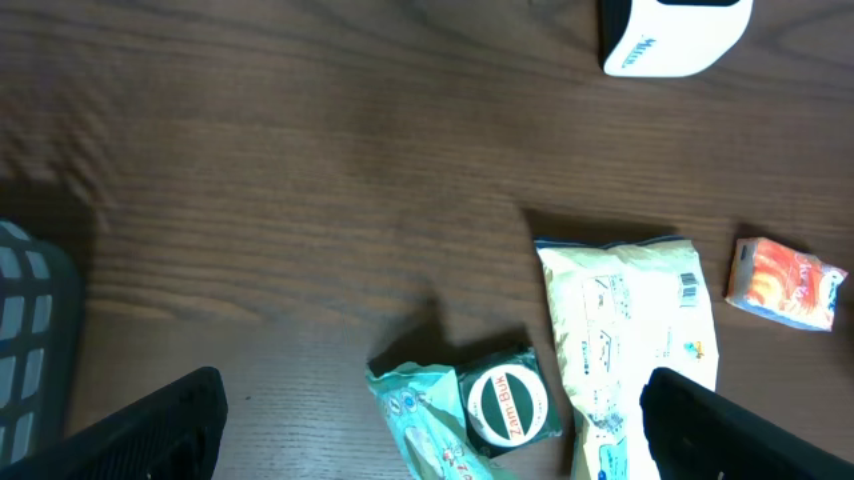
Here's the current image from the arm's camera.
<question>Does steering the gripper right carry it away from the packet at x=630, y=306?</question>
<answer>No</answer>
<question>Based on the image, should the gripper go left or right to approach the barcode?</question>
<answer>Right</answer>
